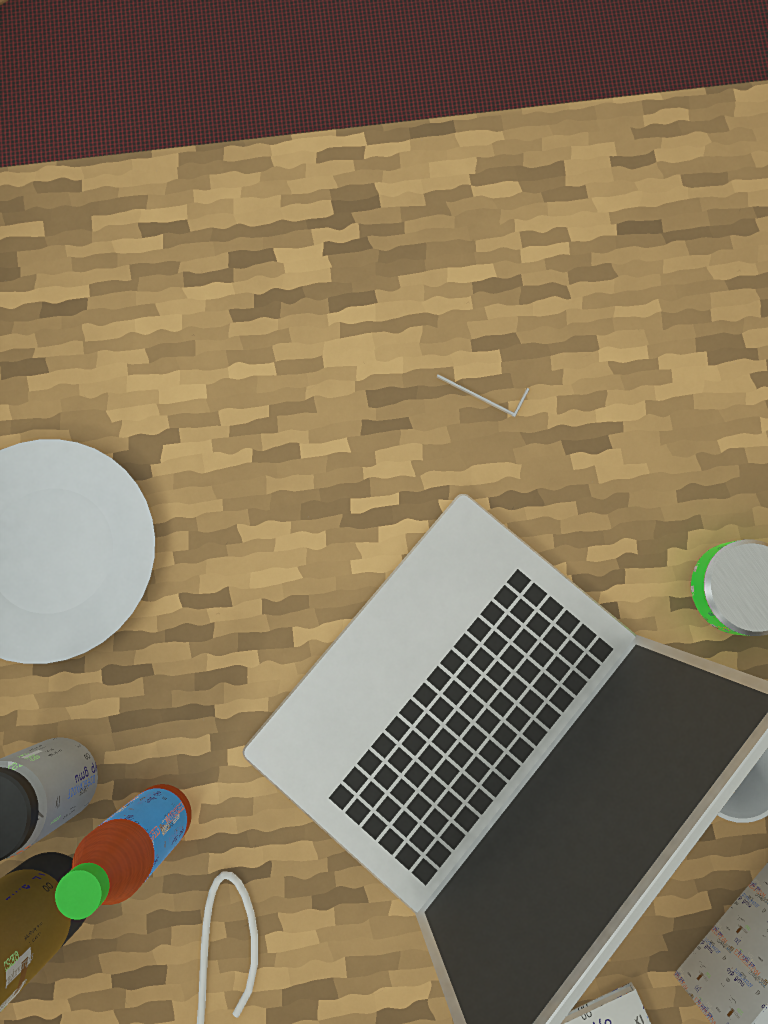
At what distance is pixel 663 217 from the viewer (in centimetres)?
68.2

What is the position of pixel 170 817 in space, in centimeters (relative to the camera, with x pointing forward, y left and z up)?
(55.7, 17.5, -25.0)

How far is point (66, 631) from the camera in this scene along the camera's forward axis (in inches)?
24.26

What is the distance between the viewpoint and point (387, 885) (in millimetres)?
587

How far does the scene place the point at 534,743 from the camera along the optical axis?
60.2 cm

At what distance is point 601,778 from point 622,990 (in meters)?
0.223

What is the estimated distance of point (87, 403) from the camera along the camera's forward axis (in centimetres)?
65.6

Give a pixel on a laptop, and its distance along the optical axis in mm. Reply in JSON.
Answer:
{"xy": [510, 763], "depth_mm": 599}

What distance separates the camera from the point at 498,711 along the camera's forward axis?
605 millimetres

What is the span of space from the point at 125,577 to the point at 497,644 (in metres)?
0.344

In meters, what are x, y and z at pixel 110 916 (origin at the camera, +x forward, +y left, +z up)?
(0.595, 0.239, -0.353)

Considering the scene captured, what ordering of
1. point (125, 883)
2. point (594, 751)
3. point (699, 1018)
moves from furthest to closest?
point (699, 1018) > point (594, 751) > point (125, 883)

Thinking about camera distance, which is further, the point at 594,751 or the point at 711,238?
the point at 711,238

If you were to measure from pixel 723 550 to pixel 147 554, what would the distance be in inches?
20.34

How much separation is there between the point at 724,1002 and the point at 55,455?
72.1 cm

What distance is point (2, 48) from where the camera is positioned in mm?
1559

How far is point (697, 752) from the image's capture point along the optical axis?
45.8 cm

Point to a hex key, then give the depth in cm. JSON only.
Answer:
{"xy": [486, 400], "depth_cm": 65.3}

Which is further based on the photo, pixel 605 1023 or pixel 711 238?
pixel 711 238
